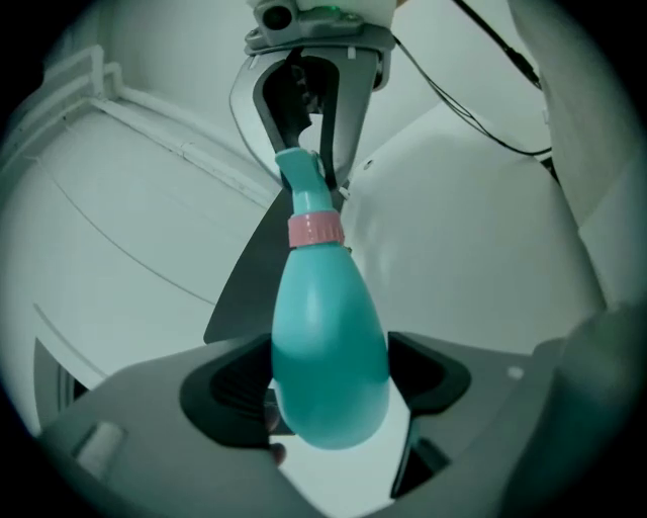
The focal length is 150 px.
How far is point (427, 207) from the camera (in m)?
0.273
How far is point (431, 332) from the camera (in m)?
0.177
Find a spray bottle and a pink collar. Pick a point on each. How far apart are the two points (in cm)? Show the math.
Spray bottle: pixel (329, 354), depth ≈ 8.0 cm
Pink collar: pixel (315, 230), depth ≈ 9.4 cm
Gap across the image ≈ 7.4 cm
Depth gap = 9.4 - 8.0 = 1.4 cm
Straight-line distance = √(gap across the image² + depth gap²) = √(7.4² + 1.4²) = 7.5 cm
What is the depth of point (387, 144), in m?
0.541
